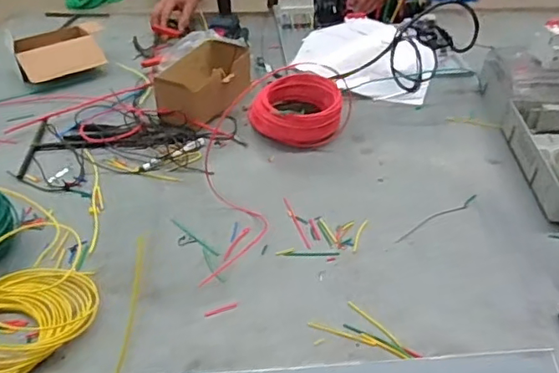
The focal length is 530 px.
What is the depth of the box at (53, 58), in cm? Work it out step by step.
Edges: (16, 64), (98, 44)
True span ≈ 19.9 cm
Apparent span = √((98 − 16)² + (64 − 44)²) = 84 px
Depth = focal length × true span ÷ apparent span = 530 × 19.9 ÷ 84 = 125.6 cm
